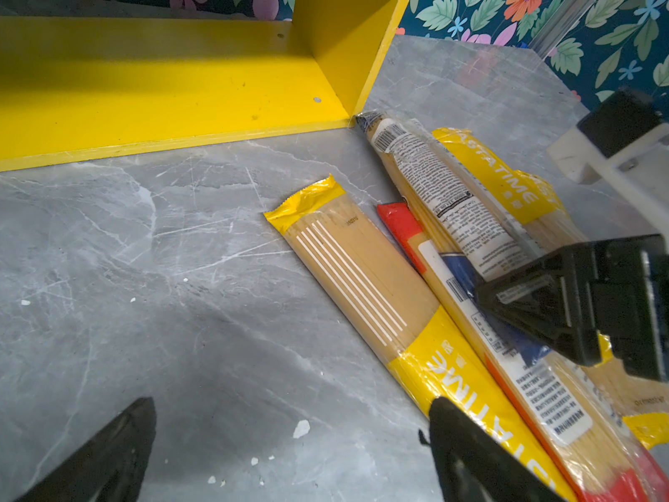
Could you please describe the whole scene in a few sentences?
Several long, clear packets of what looks like spaghetti lie on a scratched gray marbled surface, with a black and white gripper over them on the right. A yellow shelf-like structure stands at the upper left. Behind it is a dark covering with a colorful floral and leaf pattern.
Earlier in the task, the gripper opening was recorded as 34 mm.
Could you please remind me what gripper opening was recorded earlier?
It was 34 mm.
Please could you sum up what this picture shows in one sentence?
The picture shows a robotic gripper at a group of long pasta packets on a gray marbled surface, near a yellow shelf-like structure.
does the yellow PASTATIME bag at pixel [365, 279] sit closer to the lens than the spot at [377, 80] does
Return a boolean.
True
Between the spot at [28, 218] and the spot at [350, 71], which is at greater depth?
The spot at [350, 71] is further.
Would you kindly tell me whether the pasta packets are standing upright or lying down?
The pasta packets are lying down.
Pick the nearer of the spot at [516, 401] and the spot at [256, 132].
The nearer one is the spot at [516, 401].
